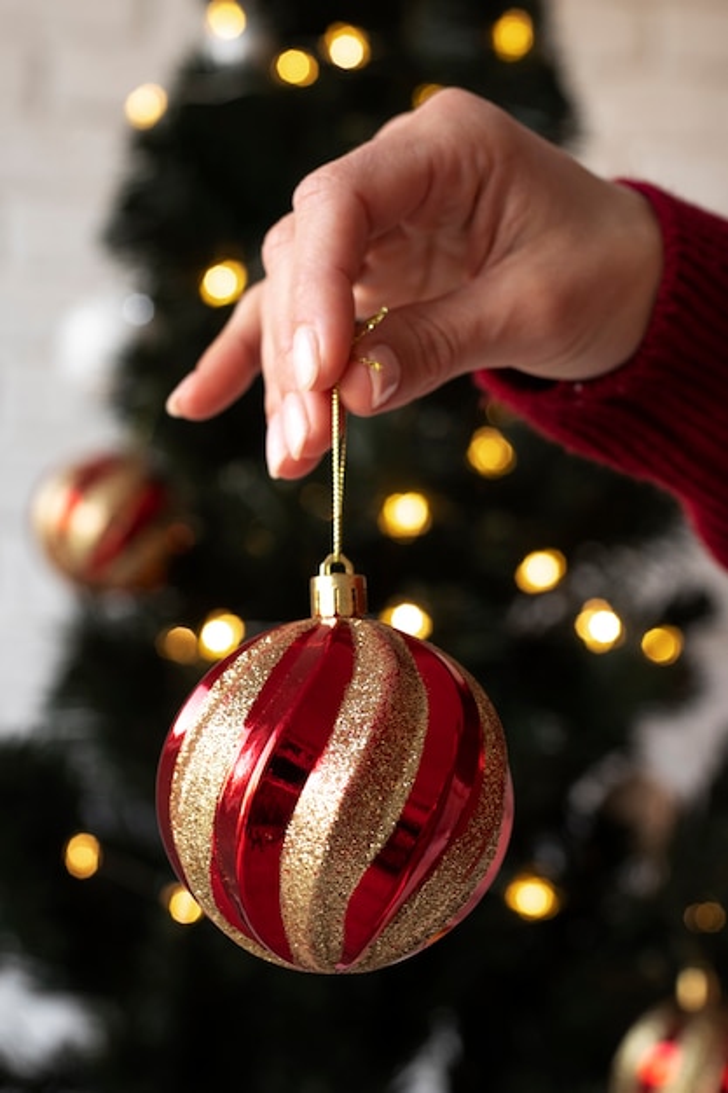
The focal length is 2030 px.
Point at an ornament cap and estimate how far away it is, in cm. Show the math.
Position in the image: (337, 591)
Edges: (336, 556), (339, 617)
Size in the image = √((339 − 336)² + (617 − 556)²) = 61 px
True size ≈ 1.4 cm
Depth = focal length × true size / size in the image = 2030 × 1.4 / 61 = 46.6 cm
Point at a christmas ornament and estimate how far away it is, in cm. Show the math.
Position in the image: (336, 786)
Edges: (330, 969), (336, 398)
Size in the image = √((336 − 330)² + (969 − 398)²) = 571 px
True size ≈ 12.5 cm
Depth = focal length × true size / size in the image = 2030 × 12.5 / 571 = 44.4 cm
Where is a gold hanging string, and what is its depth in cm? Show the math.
Position in the image: (341, 437)
Edges: (332, 559), (381, 308)
Size in the image = √((381 − 332)² + (559 − 308)²) = 256 px
True size ≈ 6.2 cm
Depth = focal length × true size / size in the image = 2030 × 6.2 / 256 = 49.2 cm
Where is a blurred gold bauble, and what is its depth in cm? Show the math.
Position in the image: (109, 522)
Edges: (35, 494), (184, 549)
Size in the image = √((184 − 35)² + (549 − 494)²) = 159 px
True size ≈ 7.2 cm
Depth = focal length × true size / size in the image = 2030 × 7.2 / 159 = 91.9 cm
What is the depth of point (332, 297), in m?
0.48
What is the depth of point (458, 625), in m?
0.90
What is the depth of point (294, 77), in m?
0.93
